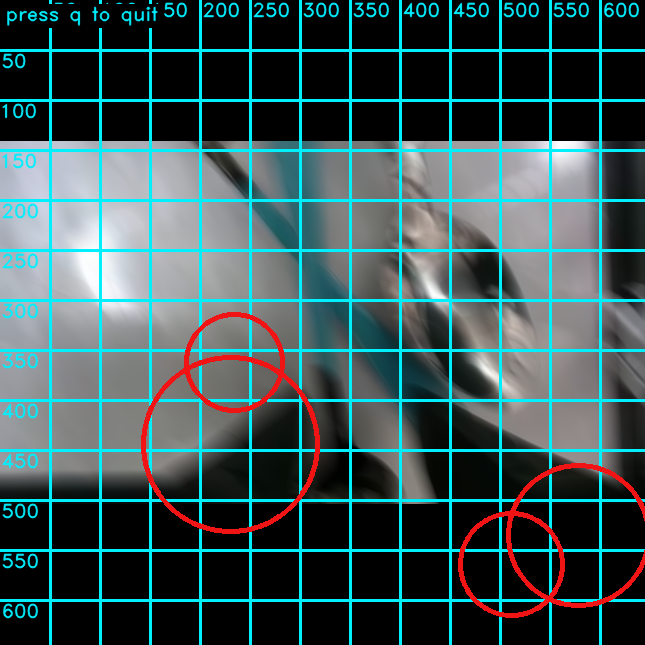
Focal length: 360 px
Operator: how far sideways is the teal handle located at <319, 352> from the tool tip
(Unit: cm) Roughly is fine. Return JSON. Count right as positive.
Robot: {"right_cm": -1}
